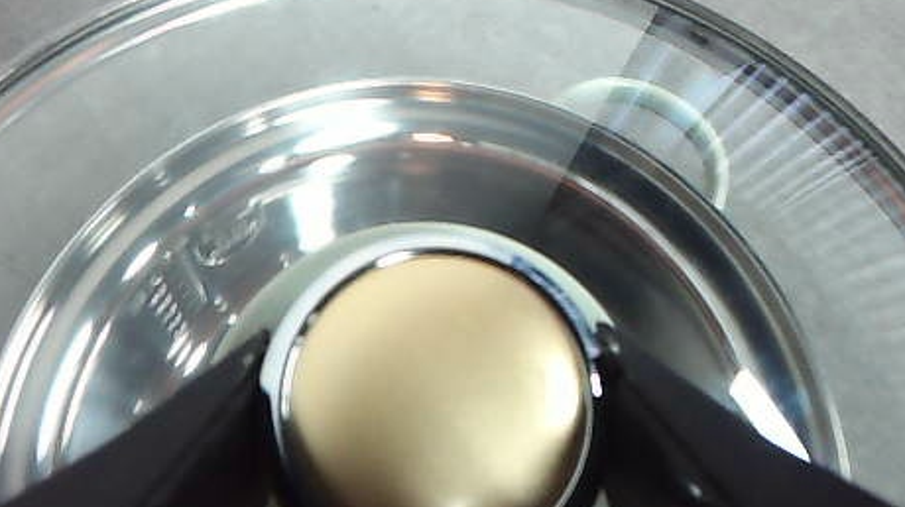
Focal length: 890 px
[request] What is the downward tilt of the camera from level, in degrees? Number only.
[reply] 66
